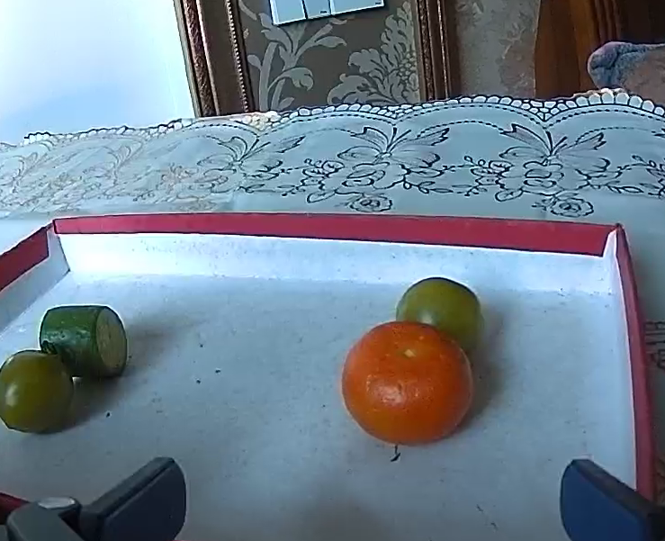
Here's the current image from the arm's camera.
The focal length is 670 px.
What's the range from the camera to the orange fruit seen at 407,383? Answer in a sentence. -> Its depth is about 21.0cm.
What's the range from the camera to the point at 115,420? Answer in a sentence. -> Its depth is about 25.9cm.
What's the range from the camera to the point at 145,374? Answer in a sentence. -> Its depth is about 28.5cm.
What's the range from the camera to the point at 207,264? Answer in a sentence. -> Its depth is about 35.0cm.
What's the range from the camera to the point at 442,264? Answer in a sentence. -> Its depth is about 30.7cm.
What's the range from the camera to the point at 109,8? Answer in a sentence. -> Its depth is about 81.4cm.
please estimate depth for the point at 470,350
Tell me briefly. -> Roughly 25.0cm from the viewpoint.
